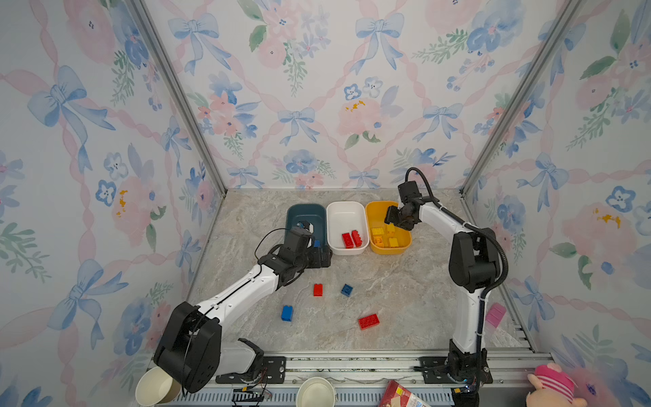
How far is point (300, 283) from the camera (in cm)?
93.7
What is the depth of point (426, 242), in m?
1.050
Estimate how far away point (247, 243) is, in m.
1.044
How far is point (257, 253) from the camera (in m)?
1.015
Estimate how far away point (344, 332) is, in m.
0.828
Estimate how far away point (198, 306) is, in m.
0.456
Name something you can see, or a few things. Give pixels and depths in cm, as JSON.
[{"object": "blue lego brick", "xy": [287, 311], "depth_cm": 85.3}, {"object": "yellow round lego piece", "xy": [377, 239], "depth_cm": 100.6}, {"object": "red lego brick", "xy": [349, 244], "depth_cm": 102.3}, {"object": "yellow lego brick", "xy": [377, 232], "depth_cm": 105.4}, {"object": "red lego brick", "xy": [358, 241], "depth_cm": 102.4}, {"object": "dark blue square lego", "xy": [347, 289], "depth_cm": 89.9}]
